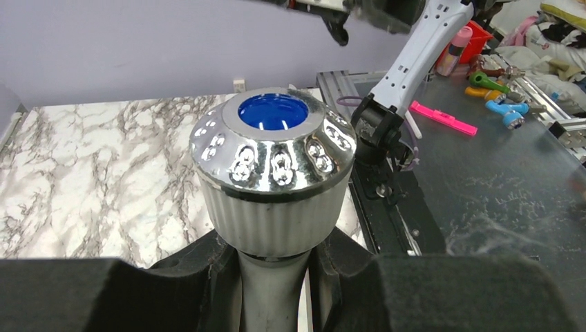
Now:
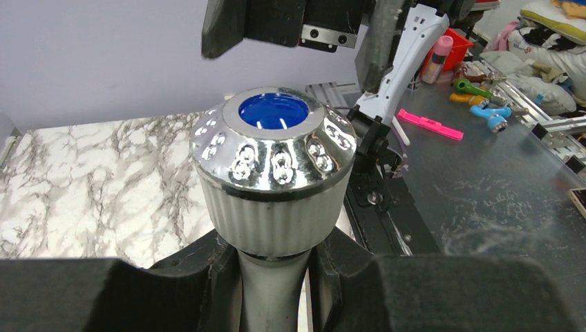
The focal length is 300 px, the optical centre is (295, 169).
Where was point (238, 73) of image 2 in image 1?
[248, 57]
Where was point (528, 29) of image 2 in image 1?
[547, 24]
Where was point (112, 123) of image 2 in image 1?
[119, 103]
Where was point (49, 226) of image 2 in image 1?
[53, 204]
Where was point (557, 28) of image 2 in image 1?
[578, 24]
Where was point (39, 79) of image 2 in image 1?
[45, 54]
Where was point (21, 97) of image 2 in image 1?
[27, 73]
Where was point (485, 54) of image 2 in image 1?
[500, 49]
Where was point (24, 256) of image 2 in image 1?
[28, 234]
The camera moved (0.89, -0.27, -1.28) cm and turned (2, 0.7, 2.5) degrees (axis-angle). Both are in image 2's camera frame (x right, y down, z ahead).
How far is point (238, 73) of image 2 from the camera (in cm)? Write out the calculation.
In image 1: (248, 57)
Lens distortion: small
Without the rotation = (248, 57) rotated by (-2, -0.7, -2.5) degrees = (240, 71)
Parallax in x = 240 - 238 = 2 px, too small to triangulate
Depth by eye: about 77.3 cm
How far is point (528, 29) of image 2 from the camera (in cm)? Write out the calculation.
In image 1: (547, 24)
Lens distortion: small
Without the rotation = (547, 24) rotated by (-2, -0.7, -2.5) degrees = (531, 28)
Parallax in x = 531 - 528 = 3 px, too small to triangulate
Depth by eye: about 192.2 cm
